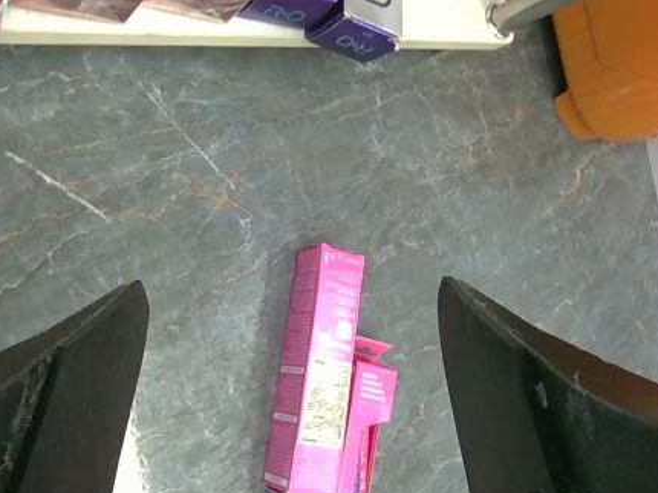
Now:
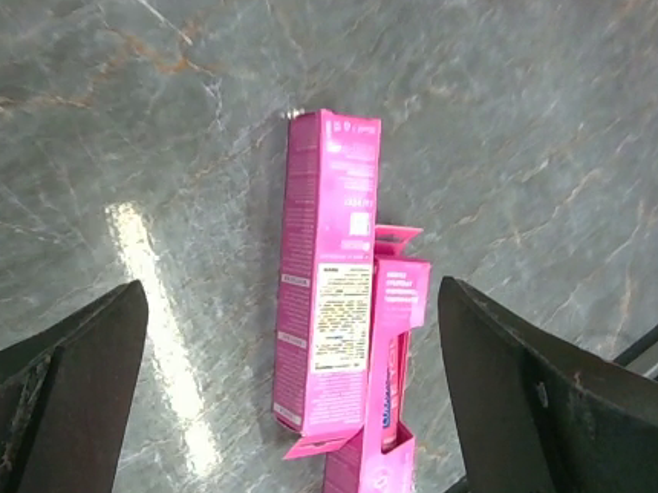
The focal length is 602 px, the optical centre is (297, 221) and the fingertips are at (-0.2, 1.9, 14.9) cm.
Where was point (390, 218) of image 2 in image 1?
[368, 335]
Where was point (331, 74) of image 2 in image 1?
[330, 221]
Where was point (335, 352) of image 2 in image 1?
[319, 429]
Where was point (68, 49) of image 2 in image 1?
[153, 182]
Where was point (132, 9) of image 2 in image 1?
[198, 161]
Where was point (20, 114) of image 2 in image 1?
[115, 221]
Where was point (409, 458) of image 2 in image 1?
out of view
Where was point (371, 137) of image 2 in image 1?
[356, 267]
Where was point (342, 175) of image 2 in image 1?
[334, 292]
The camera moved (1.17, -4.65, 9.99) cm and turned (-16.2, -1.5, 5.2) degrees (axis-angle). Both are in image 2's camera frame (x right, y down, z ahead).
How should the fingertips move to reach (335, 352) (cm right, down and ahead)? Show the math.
Same point in image 1: (319, 429)
Lens distortion: small
Without the rotation = (319, 429) rotated by (16.2, 1.5, -5.2) degrees = (344, 248)
Shift in y = 248 - 352 = -104 px
Pixels from centre = 248 - 221 = 27 px
Depth = (focal length × move down - pixels from centre × move ahead) / shift = (602 × (-4.65) - 27 × 9.99) / (-104) = (-2799.3 - 269.73) / (-104) = -3069.03 / (-104) = 29.5 cm
Right of the camera = (x - centre x) × depth / focal length = (335 - 297) × 29.5 / 602 = 1.9 cm
Down from the camera = (y - centre y) × depth / focal length = (352 - 221) × 29.5 / 602 = 6.4 cm
From the fingertips = (right, down, depth) - fingertips = (1.9, 6.4, 29.5) - (-0.2, 1.9, 14.9) = (2.1, 4.5, 14.6) cm
Between the fingers? no
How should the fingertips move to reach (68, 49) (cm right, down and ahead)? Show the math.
Same point in image 1: (153, 182)
Lens distortion: small
Without the rotation = (153, 182) rotated by (16.2, 1.5, -5.2) degrees = (151, 18)
Shift in x = 151 - 68 = 83 px
Pixels from centre = 151 - 297 = -146 px
Depth = (focal length × move right - pixels from centre × move ahead) / shift = (602 × 1.17 - (-146) × 9.99) / 83 = (704.34 - (-1458.54)) / 83 = 2162.88 / 83 = 26.1 cm
Right of the camera = (x - centre x) × depth / focal length = (68 - 297) × 26.1 / 602 = -9.9 cm
Down from the camera = (y - centre y) × depth / focal length = (49 - 221) × 26.1 / 602 = -7.5 cm
From the fingertips = (right, down, depth) - fingertips = (-9.9, -7.5, 26.1) - (-0.2, 1.9, 14.9) = (-9.7, -9.4, 11.2) cm
Between the fingers? no
